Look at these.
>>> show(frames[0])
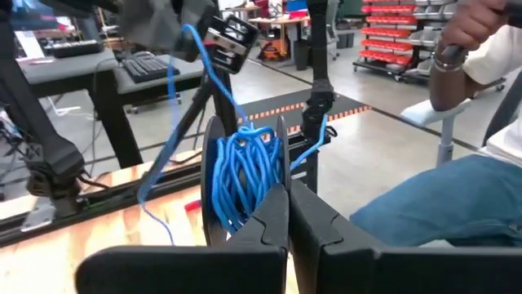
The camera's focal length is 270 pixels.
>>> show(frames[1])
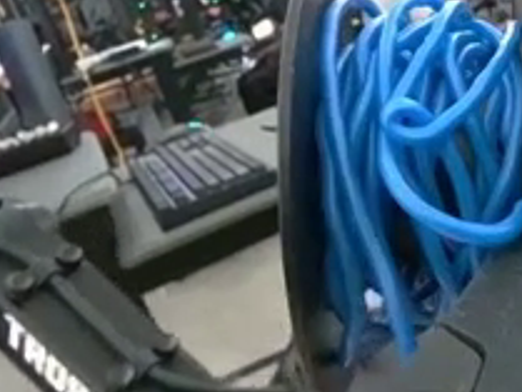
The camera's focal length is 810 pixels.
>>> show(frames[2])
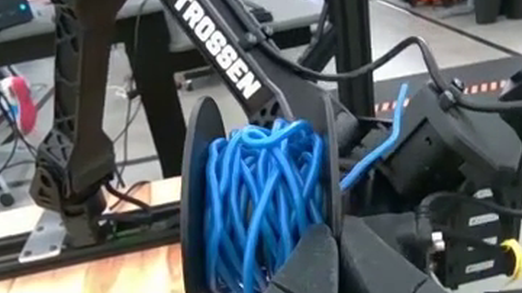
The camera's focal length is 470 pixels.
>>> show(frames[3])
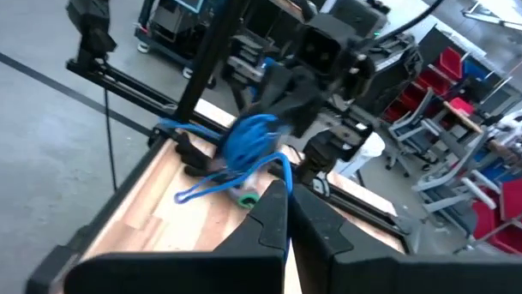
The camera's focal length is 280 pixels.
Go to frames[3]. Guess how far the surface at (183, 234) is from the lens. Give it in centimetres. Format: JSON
{"value_cm": 47.3}

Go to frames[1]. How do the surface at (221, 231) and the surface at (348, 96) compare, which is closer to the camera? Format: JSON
{"value": "surface at (348, 96)"}

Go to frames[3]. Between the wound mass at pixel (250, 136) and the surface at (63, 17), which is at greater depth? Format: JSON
{"value": "surface at (63, 17)"}

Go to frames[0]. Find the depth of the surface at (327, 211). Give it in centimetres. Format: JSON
{"value_cm": 7.5}

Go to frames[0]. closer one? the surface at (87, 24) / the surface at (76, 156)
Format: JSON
{"value": "surface at (76, 156)"}

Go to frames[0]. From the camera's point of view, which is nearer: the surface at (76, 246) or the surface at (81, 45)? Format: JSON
{"value": "surface at (76, 246)"}

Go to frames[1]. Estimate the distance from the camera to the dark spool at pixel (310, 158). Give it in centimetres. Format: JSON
{"value_cm": 12.5}

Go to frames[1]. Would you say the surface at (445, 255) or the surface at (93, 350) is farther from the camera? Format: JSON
{"value": "surface at (93, 350)"}

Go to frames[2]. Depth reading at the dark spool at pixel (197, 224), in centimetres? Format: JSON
{"value_cm": 11.8}

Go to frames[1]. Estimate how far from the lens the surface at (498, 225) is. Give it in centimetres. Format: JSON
{"value_cm": 9.9}

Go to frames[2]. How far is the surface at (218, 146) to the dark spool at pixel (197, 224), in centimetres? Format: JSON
{"value_cm": 2.2}

